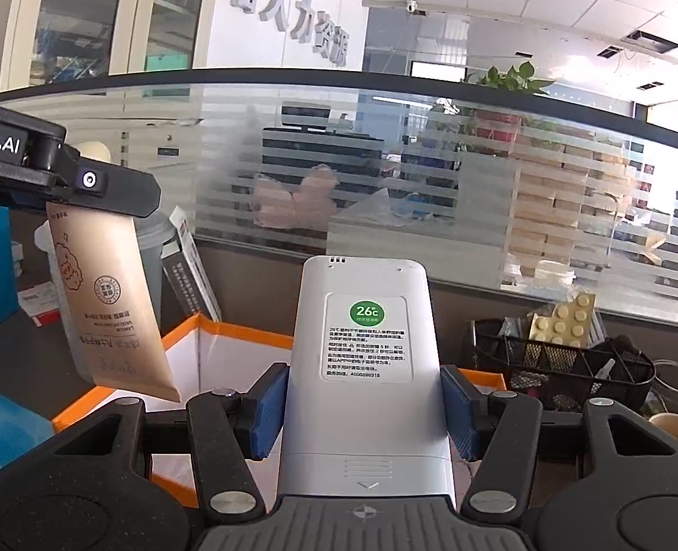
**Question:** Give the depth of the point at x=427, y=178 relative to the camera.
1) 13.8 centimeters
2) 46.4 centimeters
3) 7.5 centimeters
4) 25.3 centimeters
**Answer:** 2) 46.4 centimeters

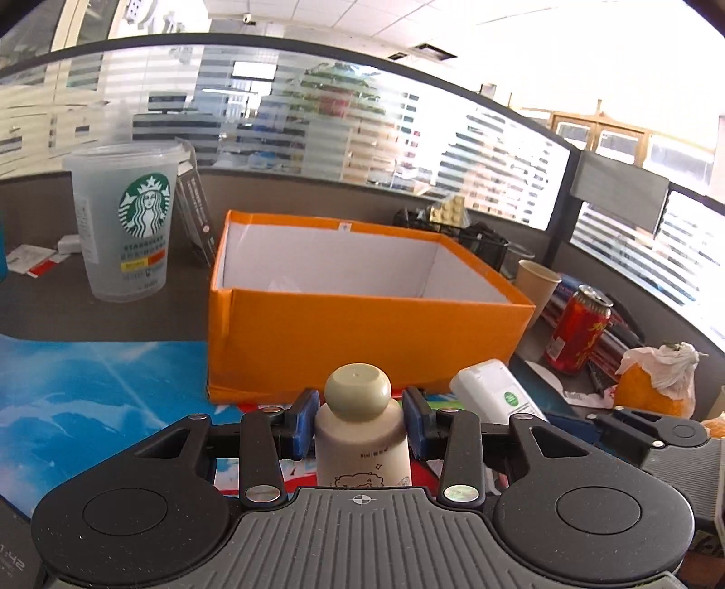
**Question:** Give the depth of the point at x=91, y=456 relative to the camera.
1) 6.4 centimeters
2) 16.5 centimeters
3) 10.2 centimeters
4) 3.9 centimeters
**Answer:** 2) 16.5 centimeters

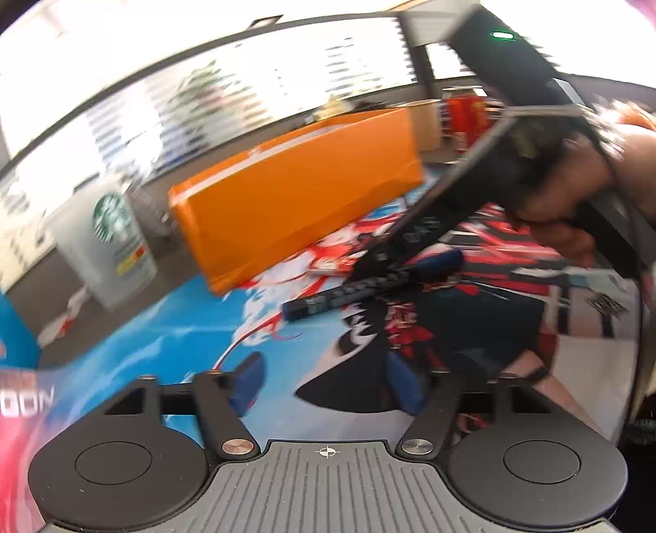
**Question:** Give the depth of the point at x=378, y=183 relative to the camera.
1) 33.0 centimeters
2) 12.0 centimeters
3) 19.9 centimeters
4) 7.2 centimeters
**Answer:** 1) 33.0 centimeters

